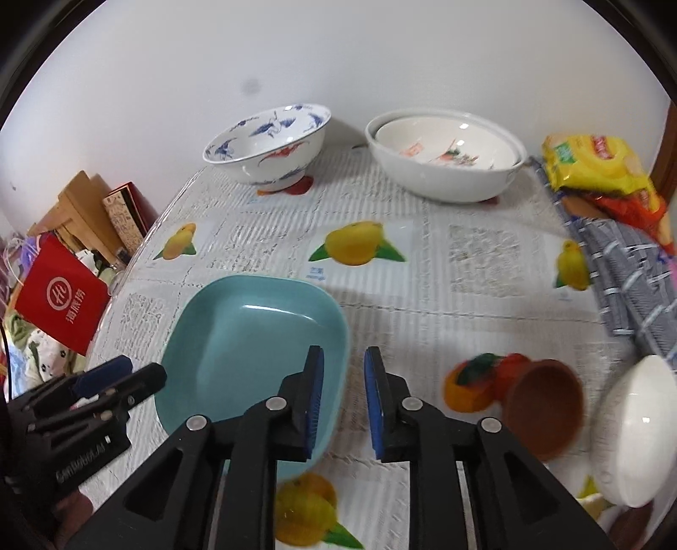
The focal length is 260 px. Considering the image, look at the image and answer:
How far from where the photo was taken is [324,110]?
29.6cm

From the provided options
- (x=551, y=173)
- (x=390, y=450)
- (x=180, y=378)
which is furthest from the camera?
(x=551, y=173)

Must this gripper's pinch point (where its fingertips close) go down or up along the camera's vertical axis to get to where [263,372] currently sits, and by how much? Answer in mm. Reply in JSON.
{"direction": "down", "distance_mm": 28}

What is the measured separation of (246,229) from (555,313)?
1.123 feet

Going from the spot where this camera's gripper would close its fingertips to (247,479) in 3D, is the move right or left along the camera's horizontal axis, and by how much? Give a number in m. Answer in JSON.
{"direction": "left", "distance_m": 0.023}

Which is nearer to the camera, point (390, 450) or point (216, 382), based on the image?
point (390, 450)

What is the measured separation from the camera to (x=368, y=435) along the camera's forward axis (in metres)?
0.158

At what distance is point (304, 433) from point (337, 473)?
0.368 feet

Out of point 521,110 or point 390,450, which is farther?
point 521,110

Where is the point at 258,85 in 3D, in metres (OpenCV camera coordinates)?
(-0.138, -0.327, 0.310)

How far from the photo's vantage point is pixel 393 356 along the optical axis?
0.187 meters

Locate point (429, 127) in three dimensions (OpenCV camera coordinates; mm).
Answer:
(124, -232, 310)

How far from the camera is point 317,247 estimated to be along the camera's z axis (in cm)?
24.7

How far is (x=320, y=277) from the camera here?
0.767 ft

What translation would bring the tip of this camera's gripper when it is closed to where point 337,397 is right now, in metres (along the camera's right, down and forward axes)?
(-0.005, 0.024, 0.009)

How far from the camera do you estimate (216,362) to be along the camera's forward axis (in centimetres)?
19.1

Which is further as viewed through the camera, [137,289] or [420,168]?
[137,289]

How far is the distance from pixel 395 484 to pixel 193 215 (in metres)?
0.406

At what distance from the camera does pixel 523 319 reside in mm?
184

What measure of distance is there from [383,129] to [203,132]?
0.348 metres

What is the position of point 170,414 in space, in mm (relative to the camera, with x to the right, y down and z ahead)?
(-128, 93, 145)

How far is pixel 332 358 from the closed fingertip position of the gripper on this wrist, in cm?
4.5

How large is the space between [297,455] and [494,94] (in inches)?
18.00

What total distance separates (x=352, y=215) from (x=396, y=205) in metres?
0.052

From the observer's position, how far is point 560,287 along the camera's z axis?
19.2cm

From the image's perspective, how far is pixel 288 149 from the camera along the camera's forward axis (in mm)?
250

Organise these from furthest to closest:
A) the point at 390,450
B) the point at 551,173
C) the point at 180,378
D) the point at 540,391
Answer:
1. the point at 551,173
2. the point at 180,378
3. the point at 540,391
4. the point at 390,450
